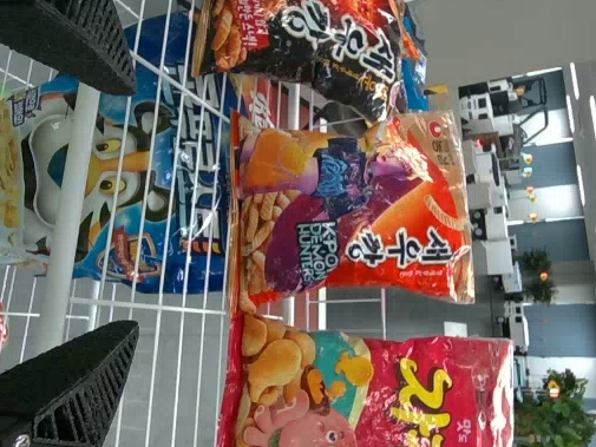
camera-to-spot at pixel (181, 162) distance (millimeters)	432
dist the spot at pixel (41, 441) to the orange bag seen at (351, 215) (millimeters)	275
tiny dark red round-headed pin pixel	not in frame
